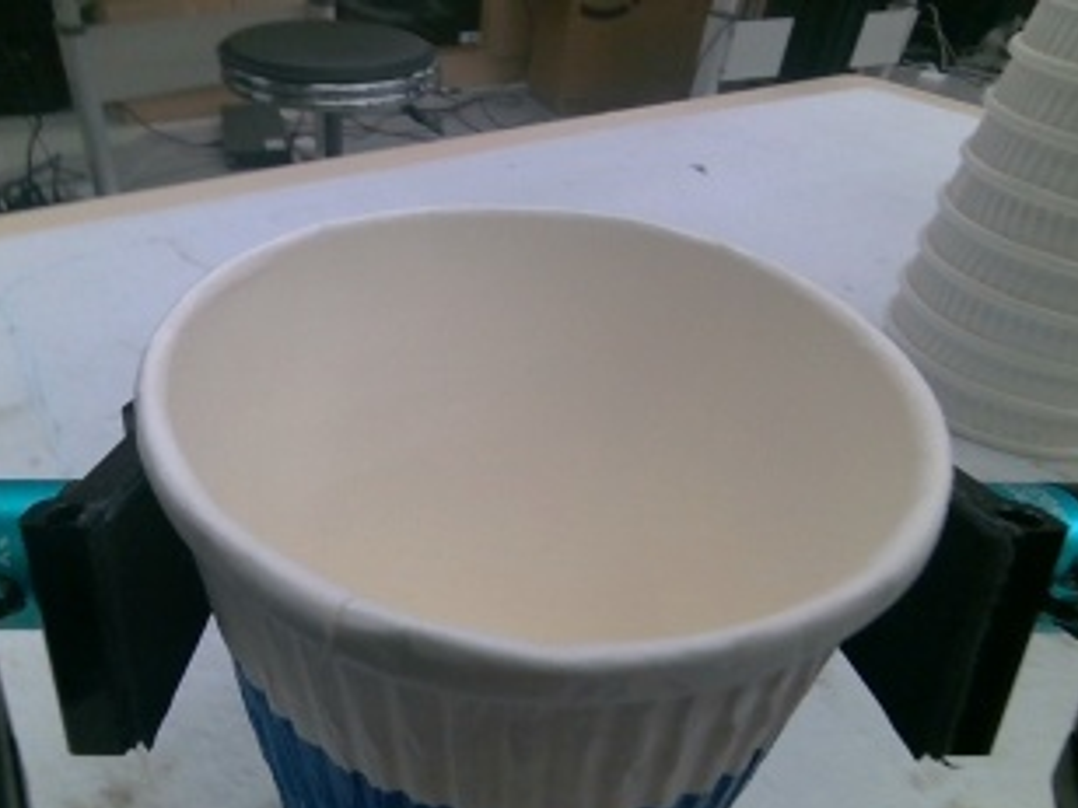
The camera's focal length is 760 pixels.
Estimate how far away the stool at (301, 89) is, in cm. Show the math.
Actual size ≈ 27.7 cm
Endpoints: (229, 89), (428, 89)
Apparent size = 428 − 229 = 199 px
Depth = focal length × actual size / apparent size = 760 × 27.7 / 199 = 105.8 cm
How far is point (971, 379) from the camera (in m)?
0.23
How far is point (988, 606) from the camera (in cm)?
6.9
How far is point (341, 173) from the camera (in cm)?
43.7
